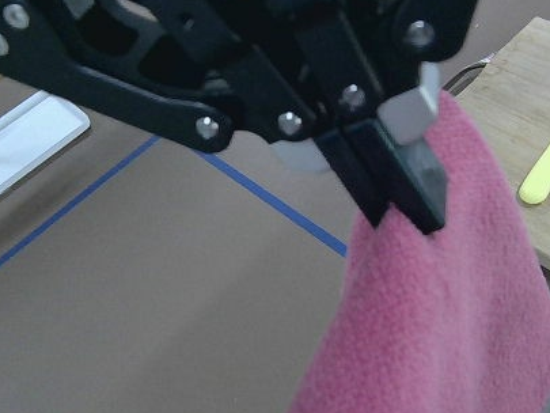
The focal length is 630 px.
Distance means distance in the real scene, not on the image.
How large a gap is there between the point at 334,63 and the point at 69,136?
64.8 centimetres

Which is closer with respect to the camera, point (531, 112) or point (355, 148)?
point (355, 148)

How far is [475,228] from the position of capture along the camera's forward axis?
0.596 ft

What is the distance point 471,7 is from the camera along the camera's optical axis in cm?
11.8

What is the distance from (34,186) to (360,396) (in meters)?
0.62

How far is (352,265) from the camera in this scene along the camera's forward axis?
0.18 meters

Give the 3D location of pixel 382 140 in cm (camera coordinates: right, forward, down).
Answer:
(2.5, 14.3, -1.5)

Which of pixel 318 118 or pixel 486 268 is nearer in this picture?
pixel 318 118

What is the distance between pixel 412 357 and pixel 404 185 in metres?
0.04

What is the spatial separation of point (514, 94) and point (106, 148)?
43.0 cm

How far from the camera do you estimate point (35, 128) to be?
754 millimetres

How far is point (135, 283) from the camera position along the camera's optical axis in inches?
22.63

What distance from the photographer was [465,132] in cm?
18.6

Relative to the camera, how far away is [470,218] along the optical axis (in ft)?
0.59

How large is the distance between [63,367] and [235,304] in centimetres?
15.2

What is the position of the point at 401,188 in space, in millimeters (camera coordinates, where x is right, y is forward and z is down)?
(31, 153, -4)

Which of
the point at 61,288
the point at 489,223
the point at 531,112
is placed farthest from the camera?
the point at 61,288

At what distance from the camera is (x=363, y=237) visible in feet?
0.58

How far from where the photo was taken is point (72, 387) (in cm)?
52.7

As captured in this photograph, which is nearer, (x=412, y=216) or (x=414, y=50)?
(x=414, y=50)

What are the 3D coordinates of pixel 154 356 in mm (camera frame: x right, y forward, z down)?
(-98, 523, 122)

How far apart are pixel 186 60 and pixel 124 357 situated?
1.406ft

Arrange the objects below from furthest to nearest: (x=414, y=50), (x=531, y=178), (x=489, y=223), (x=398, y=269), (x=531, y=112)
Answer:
(x=531, y=112) > (x=531, y=178) > (x=489, y=223) > (x=398, y=269) > (x=414, y=50)
